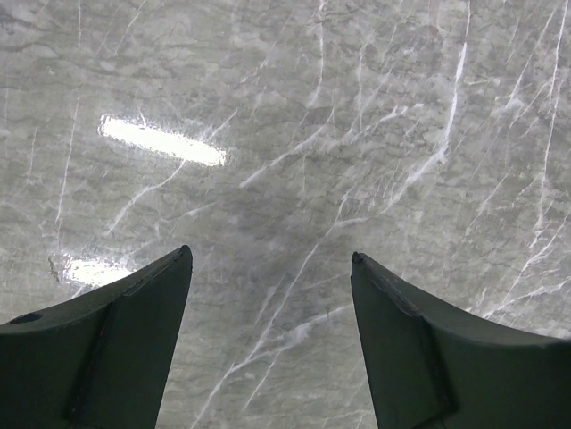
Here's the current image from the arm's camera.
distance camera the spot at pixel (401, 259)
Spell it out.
thirty-one centimetres
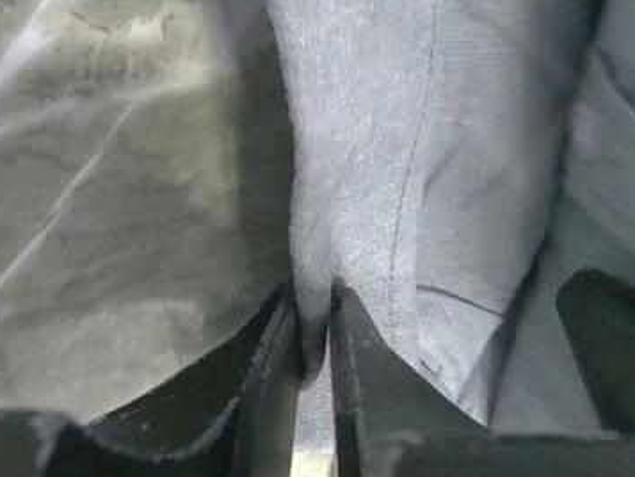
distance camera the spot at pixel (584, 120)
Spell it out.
fifteen centimetres
